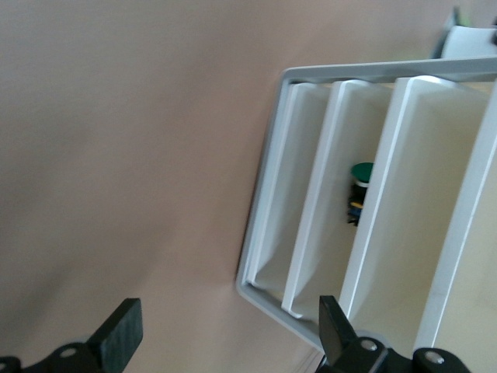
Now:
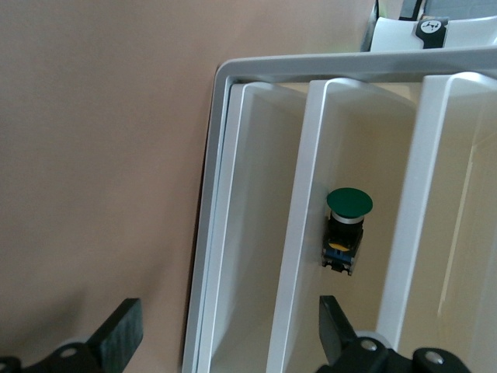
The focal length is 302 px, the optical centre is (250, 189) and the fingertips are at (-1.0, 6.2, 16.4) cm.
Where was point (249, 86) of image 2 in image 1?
[300, 87]
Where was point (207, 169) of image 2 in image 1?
[266, 146]
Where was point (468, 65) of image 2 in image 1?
[428, 71]
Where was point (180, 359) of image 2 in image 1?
[236, 272]
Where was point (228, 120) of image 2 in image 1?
[284, 111]
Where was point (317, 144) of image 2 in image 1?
[332, 131]
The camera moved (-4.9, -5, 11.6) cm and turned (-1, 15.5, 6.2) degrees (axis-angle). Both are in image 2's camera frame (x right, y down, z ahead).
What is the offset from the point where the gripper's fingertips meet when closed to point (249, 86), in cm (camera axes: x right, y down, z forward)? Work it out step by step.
Same point in image 1: (300, 87)
Lens distortion: small
Without the rotation = (300, 87) rotated by (1, -15.5, -6.2) degrees = (206, 81)
Shift in x = 206 - 249 = -43 px
Pixels from centre = 206 - 250 = -44 px
Depth = (focal length · move right - pixels from centre · move ahead) / shift = (302 · (-4.9) - (-44) · 11.6) / (-43) = (-1479.8 - (-510.4)) / (-43) = -969.4 / (-43) = 22.5 cm
Right of the camera = (x - centre x) · depth / focal length = (249 - 250) · 22.5 / 302 = -0.1 cm
Down from the camera = (y - centre y) · depth / focal length = (86 - 189) · 22.5 / 302 = -7.7 cm
From the fingertips = (right, down, depth) - fingertips = (-0.1, -7.7, 22.5) - (-1.0, 6.2, 16.4) = (0.9, -13.9, 6.1) cm
Would closing now pinch that exact spot? no
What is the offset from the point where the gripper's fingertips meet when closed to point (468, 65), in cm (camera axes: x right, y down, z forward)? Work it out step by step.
Same point in image 1: (428, 71)
Lens distortion: small
Without the rotation = (428, 71) rotated by (1, -15.5, -6.2) degrees = (320, 65)
Shift in x = 320 - 468 = -148 px
Pixels from centre = 320 - 250 = 70 px
Depth = (focal length · move right - pixels from centre · move ahead) / shift = (302 · (-4.9) - 70 · 11.6) / (-148) = (-1479.8 - 812) / (-148) = -2291.8 / (-148) = 15.5 cm
Right of the camera ≈ 11.3 cm
Down from the camera ≈ -6.5 cm
From the fingertips = (right, down, depth) - fingertips = (11.3, -6.5, 15.5) - (-1.0, 6.2, 16.4) = (12.3, -12.7, -0.9) cm
Would closing now pinch that exact spot? no
